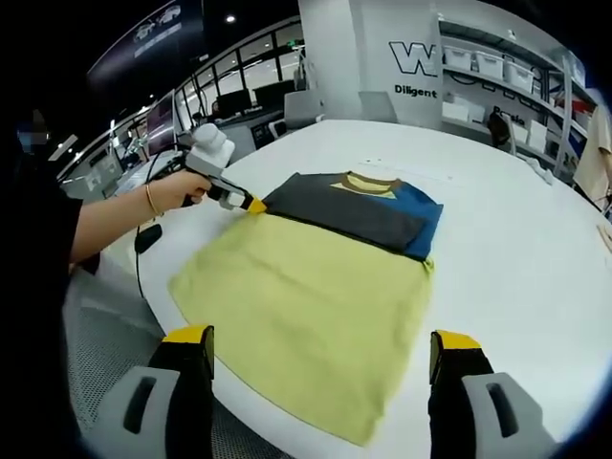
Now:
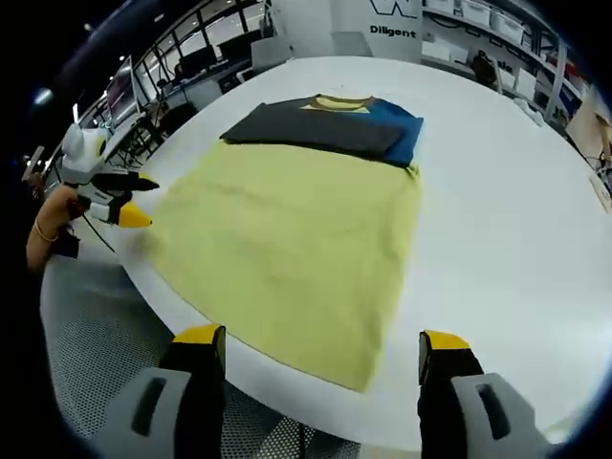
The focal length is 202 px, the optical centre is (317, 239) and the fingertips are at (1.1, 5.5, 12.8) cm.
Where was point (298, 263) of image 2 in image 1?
[320, 343]
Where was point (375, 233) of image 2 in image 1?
[388, 325]
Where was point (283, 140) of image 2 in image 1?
[315, 221]
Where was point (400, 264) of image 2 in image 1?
[407, 352]
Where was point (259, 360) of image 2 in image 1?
[278, 415]
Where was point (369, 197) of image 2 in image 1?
[388, 290]
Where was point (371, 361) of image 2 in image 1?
[374, 423]
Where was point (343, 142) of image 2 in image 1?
[370, 233]
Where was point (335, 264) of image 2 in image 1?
[352, 347]
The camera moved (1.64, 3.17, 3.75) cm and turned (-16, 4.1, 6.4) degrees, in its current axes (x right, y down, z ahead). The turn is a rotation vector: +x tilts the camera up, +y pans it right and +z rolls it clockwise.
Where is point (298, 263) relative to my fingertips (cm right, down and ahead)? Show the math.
Same point in image 1: (320, 343)
Lens distortion: too large to triangulate
Depth ≈ 17.7 cm
Right of the camera = (x − centre x) × depth / focal length = (298 − 317) × 17.7 / 202 = -1.7 cm
Down from the camera = (y − centre y) × depth / focal length = (263 − 239) × 17.7 / 202 = 2.1 cm
From the fingertips = (right, down, depth) − fingertips = (-1.7, 2.1, 17.7) − (1.1, 5.5, 12.8) = (-2.8, -3.4, 4.9) cm
If I closed now, would that point be between the fingertips? no
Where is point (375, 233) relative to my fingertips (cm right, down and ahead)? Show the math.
Same point in image 1: (388, 325)
Lens distortion: too large to triangulate
Depth ≈ 18.1 cm
Right of the camera = (x − centre x) × depth / focal length = (375 − 317) × 18.1 / 202 = 5.2 cm
Down from the camera = (y − centre y) × depth / focal length = (233 − 239) × 18.1 / 202 = -0.5 cm
From the fingertips = (right, down, depth) − fingertips = (5.2, -0.5, 18.1) − (1.1, 5.5, 12.8) = (4.1, -6.0, 5.3) cm
If I closed now, would that point be between the fingertips? no
